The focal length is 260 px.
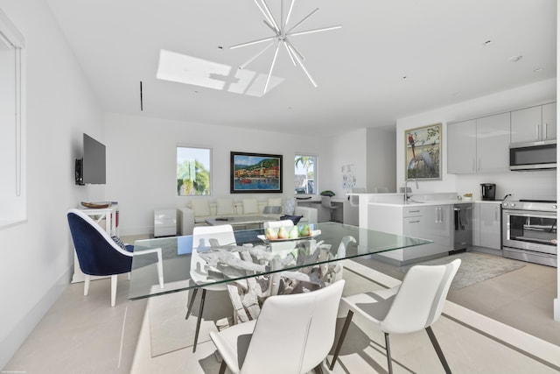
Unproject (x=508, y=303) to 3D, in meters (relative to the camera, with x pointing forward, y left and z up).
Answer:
(2.42, -2.15, -1.09)

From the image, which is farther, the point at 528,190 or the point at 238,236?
the point at 528,190

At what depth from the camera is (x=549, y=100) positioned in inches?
145

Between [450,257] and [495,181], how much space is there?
1.73m

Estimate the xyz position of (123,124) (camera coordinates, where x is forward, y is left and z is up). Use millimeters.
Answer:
(5891, 3562, 1417)

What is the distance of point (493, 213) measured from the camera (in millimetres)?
4148

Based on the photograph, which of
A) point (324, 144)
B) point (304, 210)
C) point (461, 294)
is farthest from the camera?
point (324, 144)

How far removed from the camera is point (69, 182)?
3004mm

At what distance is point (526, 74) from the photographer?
12.6ft

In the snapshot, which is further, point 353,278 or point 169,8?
point 353,278

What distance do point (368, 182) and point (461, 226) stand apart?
9.90ft

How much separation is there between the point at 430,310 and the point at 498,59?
3722 mm

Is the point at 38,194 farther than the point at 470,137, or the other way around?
the point at 470,137

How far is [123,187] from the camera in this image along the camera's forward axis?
590cm

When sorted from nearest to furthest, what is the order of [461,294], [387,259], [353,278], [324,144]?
[461,294], [353,278], [387,259], [324,144]

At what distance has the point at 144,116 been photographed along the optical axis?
6.08 meters

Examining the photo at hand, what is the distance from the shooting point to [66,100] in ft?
9.57

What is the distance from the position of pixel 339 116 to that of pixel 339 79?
2.22 meters

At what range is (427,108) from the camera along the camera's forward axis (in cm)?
539

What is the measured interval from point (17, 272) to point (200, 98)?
12.5ft

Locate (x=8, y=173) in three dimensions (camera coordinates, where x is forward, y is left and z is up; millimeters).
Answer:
(1815, 1909, 92)

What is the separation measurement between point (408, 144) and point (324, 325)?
6008 millimetres

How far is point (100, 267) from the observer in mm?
2342
